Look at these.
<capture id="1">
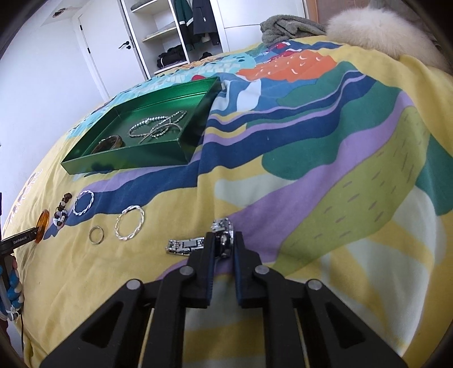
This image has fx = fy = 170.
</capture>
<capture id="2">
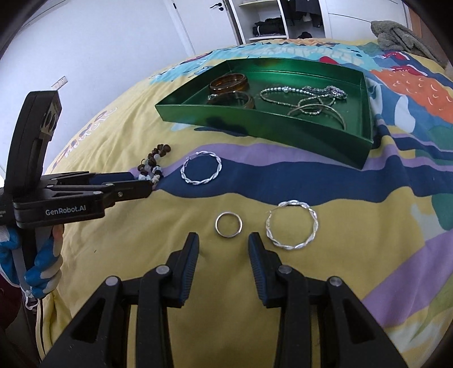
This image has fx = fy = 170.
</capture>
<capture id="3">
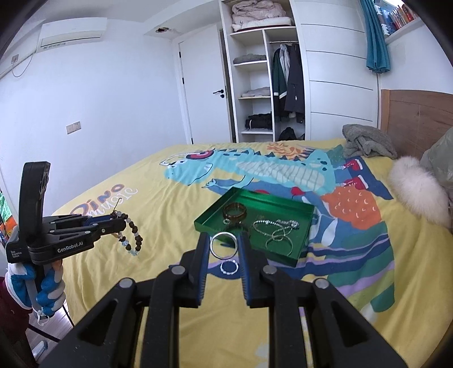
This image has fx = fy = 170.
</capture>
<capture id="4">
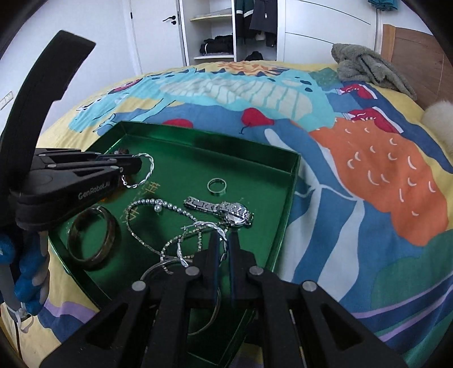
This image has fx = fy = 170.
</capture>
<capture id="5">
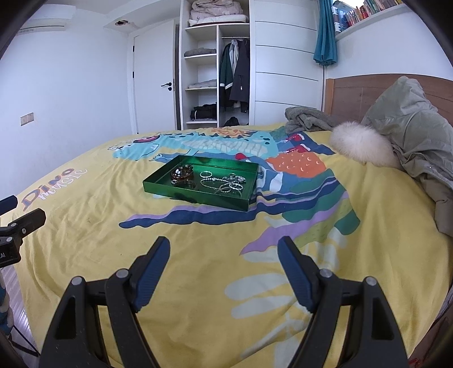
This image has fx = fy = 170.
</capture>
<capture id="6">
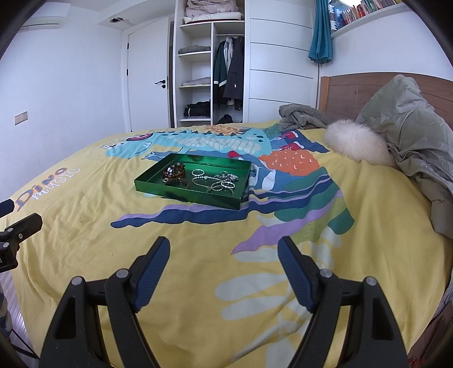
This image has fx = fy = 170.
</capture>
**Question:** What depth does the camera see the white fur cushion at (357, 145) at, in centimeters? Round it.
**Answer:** 38 cm

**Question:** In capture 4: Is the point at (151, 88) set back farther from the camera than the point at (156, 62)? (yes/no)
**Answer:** No

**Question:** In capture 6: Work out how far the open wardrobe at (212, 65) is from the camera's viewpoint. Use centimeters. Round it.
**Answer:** 140 cm

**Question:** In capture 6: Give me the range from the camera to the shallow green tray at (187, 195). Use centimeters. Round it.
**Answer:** 41 cm

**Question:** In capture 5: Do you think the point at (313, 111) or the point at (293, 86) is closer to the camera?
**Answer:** The point at (313, 111)

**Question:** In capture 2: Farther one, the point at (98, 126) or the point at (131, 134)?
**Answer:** The point at (98, 126)

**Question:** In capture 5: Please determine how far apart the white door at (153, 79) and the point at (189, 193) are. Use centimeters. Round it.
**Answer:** 228 cm

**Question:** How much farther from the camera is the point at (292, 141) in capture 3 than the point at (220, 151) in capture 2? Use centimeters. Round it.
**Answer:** 104 cm

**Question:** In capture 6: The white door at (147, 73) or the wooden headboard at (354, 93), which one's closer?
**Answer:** The wooden headboard

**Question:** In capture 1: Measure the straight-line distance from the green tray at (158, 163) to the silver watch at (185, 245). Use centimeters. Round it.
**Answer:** 11 cm

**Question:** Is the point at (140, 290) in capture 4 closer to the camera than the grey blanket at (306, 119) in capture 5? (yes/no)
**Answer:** Yes

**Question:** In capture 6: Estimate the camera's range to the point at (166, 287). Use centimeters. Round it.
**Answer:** 22 cm

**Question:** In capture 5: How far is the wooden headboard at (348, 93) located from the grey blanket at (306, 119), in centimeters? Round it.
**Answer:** 49 cm

